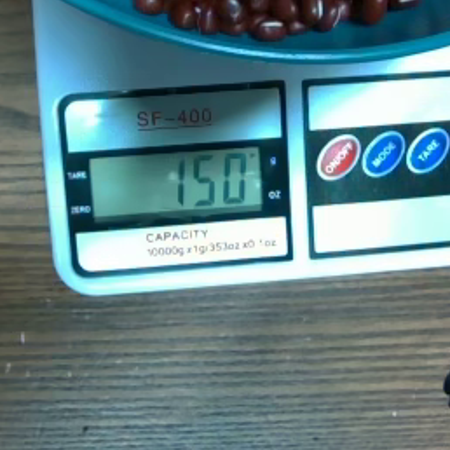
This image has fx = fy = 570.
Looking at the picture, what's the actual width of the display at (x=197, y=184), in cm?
~1.9 cm
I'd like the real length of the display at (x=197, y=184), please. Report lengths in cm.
~5.2 cm
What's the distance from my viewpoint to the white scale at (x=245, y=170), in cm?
~17.5 cm
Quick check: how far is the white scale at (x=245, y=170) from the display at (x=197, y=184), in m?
~0.015 m
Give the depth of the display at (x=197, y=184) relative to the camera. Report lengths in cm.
~17.5 cm
